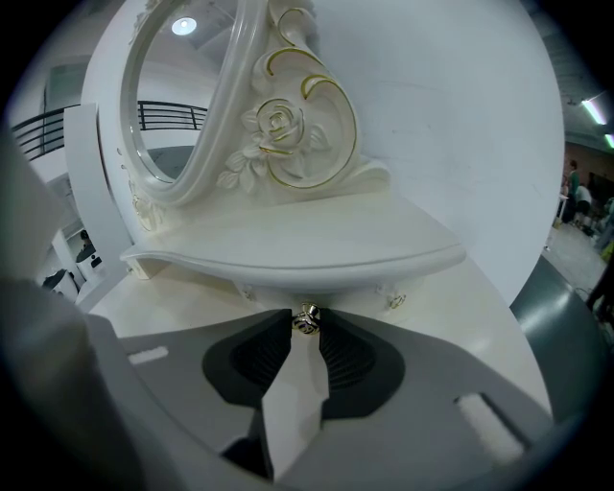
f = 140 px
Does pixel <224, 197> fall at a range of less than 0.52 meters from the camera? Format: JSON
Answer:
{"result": true}
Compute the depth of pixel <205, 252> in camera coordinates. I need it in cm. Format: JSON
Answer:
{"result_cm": 11.4}
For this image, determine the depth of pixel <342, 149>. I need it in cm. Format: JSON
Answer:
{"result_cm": 14.7}
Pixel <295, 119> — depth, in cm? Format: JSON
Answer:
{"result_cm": 13.2}
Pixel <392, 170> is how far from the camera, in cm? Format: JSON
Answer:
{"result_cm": 15.9}
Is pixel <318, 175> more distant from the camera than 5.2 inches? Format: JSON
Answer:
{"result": true}
